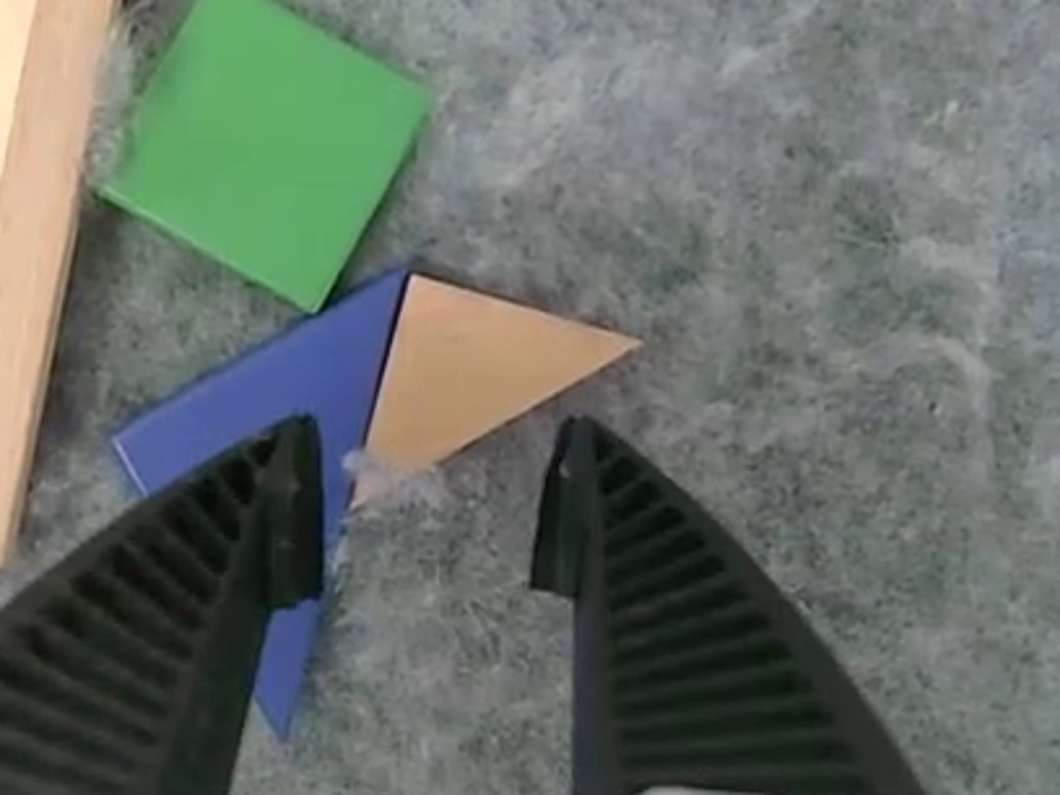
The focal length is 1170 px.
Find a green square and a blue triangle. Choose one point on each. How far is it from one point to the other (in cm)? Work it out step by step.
Green square: at (271, 133), depth ≈ 16.4 cm
Blue triangle: at (318, 367), depth ≈ 16.3 cm
Difference in the image plane ≈ 3.3 cm
Depth difference = 16.4 − 16.3 = 0.1 cm
Distance = √(difference in the image plane² + depth difference²) = √(3.3² + 0.1²) = 3.3 cm
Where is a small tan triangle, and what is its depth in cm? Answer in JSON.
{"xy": [474, 359], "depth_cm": 16.5}
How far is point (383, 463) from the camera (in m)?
0.163
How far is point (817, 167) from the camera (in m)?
0.181
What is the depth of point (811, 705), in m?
0.085
